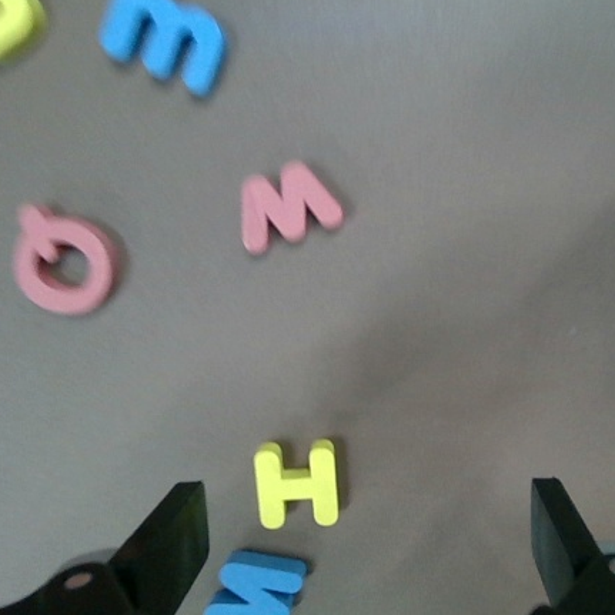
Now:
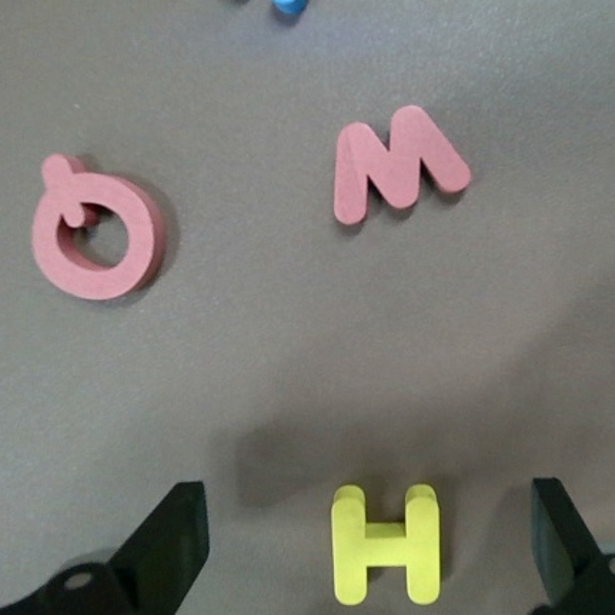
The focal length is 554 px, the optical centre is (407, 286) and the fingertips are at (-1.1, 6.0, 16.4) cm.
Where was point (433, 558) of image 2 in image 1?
[331, 492]
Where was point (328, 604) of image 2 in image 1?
[258, 530]
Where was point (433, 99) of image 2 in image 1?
[314, 154]
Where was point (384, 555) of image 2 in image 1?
[296, 492]
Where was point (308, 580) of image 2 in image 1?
[242, 513]
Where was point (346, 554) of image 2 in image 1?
[267, 492]
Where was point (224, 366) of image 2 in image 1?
[170, 358]
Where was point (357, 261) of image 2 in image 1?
[265, 278]
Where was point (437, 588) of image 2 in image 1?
[336, 513]
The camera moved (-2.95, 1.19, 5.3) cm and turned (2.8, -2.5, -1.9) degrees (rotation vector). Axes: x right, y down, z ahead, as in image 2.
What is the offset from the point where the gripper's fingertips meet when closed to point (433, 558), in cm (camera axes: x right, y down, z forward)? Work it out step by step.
Same point in image 1: (331, 492)
Lens distortion: small
With the camera's turn undone = (331, 492) rotated by (-2.8, 2.5, 1.9) degrees = (347, 520)
Parallax in x = 347 - 433 = -86 px
Pixels from centre = 347 - 407 = -60 px
Depth = (focal length · move right - pixels from centre · move ahead) / parallax = (554 · (-2.95) - (-60) · 5.3) / (-86) = (-1634.3 - (-318)) / (-86) = -1316.3 / (-86) = 15.3 cm
Right of the camera = (x - centre x) · depth / focal length = (433 - 407) · 15.3 / 554 = 0.7 cm
Down from the camera = (y - centre y) · depth / focal length = (558 - 286) · 15.3 / 554 = 7.5 cm
From the fingertips = (right, down, depth) - fingertips = (0.7, 7.5, 15.3) - (-1.1, 6.0, 16.4) = (1.8, 1.5, -1.1) cm
If I closed now, would that point be between the fingertips? maybe
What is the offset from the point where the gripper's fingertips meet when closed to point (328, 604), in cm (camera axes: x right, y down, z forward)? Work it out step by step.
Same point in image 1: (258, 530)
Lens distortion: small
With the camera's turn undone = (258, 530) rotated by (-2.8, 2.5, 1.9) degrees = (272, 555)
Parallax in x = 272 - 328 = -56 px
Pixels from centre = 272 - 407 = -135 px
Depth = (focal length · move right - pixels from centre · move ahead) / parallax = (554 · (-2.95) - (-135) · 5.3) / (-56) = (-1634.3 - (-715.5)) / (-56) = -918.8 / (-56) = 16.4 cm
Right of the camera = (x - centre x) · depth / focal length = (328 - 407) · 16.4 / 554 = -2.3 cm
Down from the camera = (y - centre y) · depth / focal length = (604 - 286) · 16.4 / 554 = 9.4 cm
From the fingertips = (right, down, depth) - fingertips = (-2.3, 9.4, 16.4) - (-1.1, 6.0, 16.4) = (-1.2, 3.4, 0.0) cm
If I closed now, would that point be between the fingertips? no
